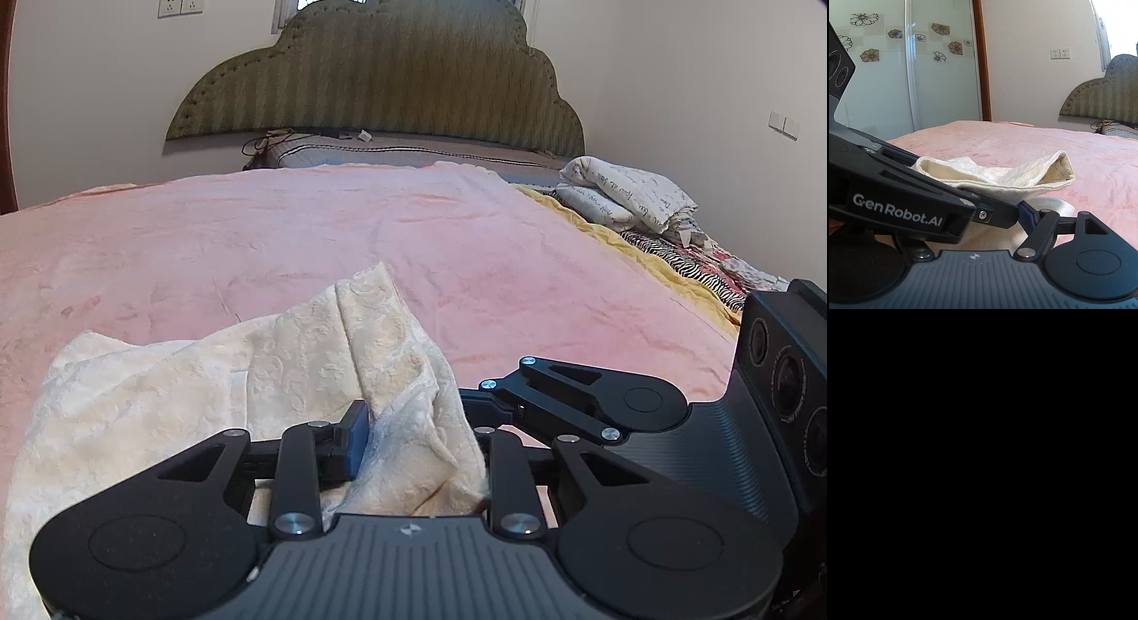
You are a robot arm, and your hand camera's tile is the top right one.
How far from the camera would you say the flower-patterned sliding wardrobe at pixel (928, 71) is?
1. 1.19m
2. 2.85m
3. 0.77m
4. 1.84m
1
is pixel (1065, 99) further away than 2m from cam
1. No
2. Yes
1
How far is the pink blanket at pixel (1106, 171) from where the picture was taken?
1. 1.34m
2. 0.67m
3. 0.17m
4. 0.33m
4
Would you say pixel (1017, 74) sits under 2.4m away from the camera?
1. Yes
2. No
1
